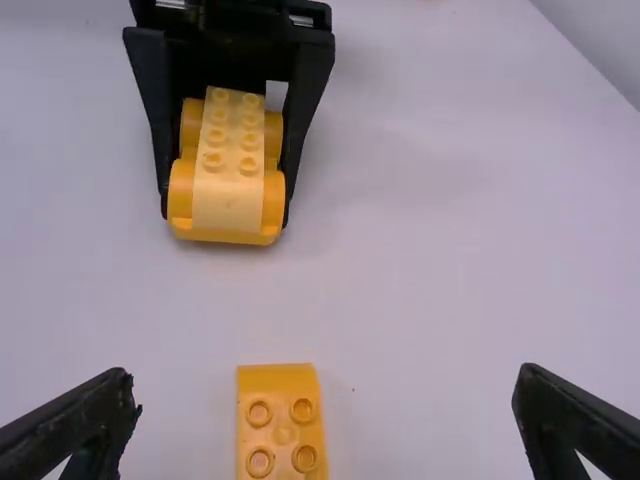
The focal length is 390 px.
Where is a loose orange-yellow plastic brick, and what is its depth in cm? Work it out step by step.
Position in the image: (281, 420)
Edges: (236, 421), (323, 421)
Size in pixels = 323 − 236 = 87 px
Real size ≈ 3.2 cm
Distance = focal length × real size ÷ size in pixels = 390 × 3.2 ÷ 87 = 14.3 cm
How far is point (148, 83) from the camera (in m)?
0.183
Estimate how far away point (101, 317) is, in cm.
17.4
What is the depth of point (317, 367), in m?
0.179
